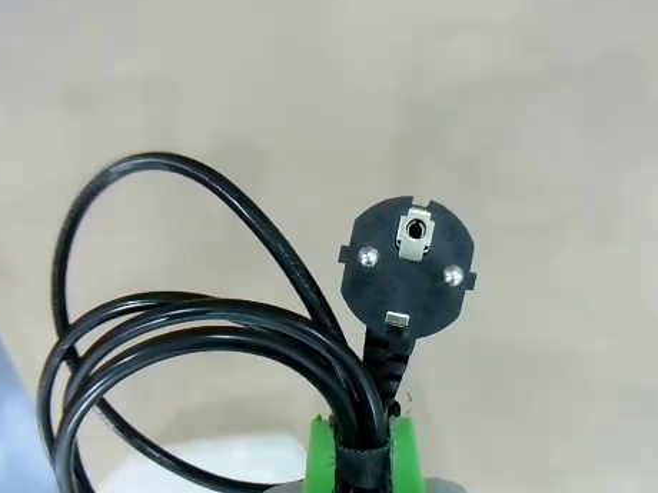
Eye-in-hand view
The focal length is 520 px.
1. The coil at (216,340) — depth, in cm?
Roughly 13.7 cm from the viewpoint.
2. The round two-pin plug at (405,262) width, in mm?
Around 32 mm, I'd say.
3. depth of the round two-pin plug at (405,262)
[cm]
Depth: 13.0 cm.
